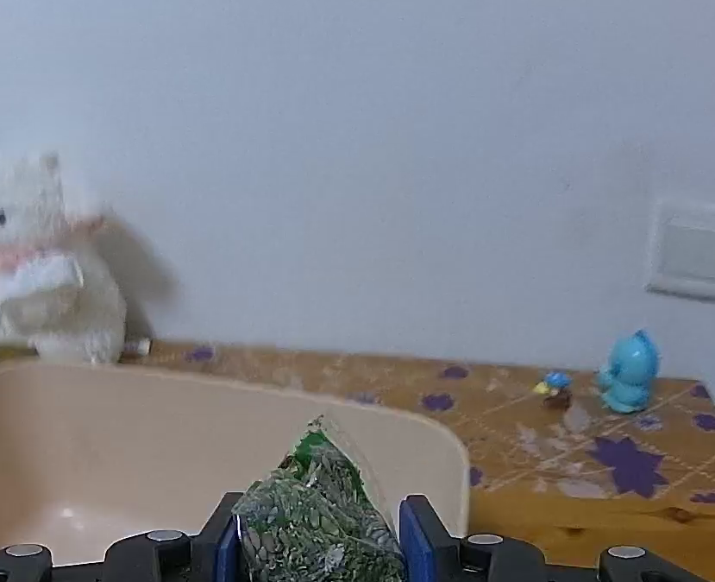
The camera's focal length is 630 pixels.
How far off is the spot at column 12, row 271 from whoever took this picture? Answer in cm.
53.3
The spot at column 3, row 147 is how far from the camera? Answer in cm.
62.2
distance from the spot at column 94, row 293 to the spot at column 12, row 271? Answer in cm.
8.3
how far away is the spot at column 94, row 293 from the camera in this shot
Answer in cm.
57.8
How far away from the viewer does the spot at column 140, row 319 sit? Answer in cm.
67.5
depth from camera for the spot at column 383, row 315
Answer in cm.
63.2
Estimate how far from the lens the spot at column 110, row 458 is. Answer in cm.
38.4
